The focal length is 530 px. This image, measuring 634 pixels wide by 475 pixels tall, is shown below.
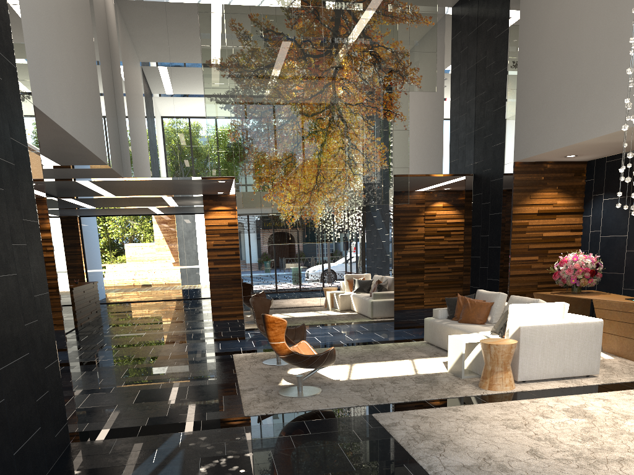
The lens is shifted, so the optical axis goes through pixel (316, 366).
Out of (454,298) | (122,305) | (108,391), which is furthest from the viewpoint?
(122,305)

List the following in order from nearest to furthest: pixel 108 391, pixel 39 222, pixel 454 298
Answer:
pixel 39 222
pixel 108 391
pixel 454 298

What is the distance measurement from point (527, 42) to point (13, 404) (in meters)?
8.42

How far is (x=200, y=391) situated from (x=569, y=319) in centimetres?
428

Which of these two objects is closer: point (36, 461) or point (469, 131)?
point (36, 461)

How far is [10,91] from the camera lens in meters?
3.84

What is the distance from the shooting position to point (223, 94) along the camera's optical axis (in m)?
7.89

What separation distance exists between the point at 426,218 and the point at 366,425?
30.2ft

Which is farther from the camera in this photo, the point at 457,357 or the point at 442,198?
the point at 442,198

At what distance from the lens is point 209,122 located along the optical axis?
26.0ft

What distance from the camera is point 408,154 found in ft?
28.2

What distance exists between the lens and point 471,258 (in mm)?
10109

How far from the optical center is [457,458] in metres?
3.99

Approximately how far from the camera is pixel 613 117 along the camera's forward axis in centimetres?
635

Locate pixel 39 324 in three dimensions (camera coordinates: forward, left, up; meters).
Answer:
(4.09, 2.12, 0.32)

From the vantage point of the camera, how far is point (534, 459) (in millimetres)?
3931

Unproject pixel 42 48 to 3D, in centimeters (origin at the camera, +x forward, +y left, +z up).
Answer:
(470, 242, 280)

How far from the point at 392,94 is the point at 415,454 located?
6506mm

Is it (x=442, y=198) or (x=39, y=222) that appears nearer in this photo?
(x=39, y=222)

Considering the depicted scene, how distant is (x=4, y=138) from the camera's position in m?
3.65

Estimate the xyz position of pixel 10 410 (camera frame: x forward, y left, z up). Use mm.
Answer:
(3398, 1953, -285)

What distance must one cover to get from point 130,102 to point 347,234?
4024 millimetres

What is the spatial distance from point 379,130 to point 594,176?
3528mm
